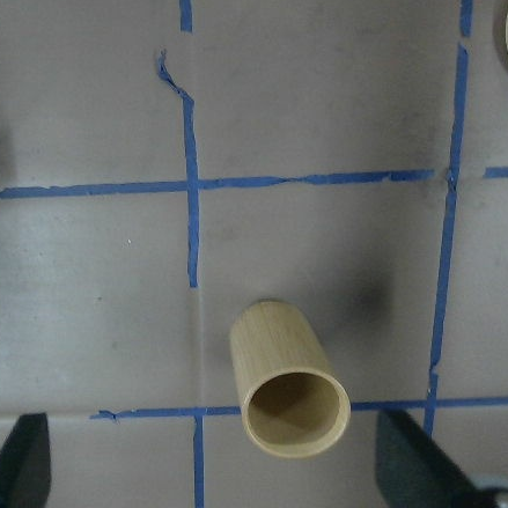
* **the wooden cup at x=295, y=406 grasp width:** 7.8 cm.
* **length of the wooden cup at x=295, y=406:** 13.7 cm.
* **camera depth of the wooden cup at x=295, y=406:** 46.5 cm.
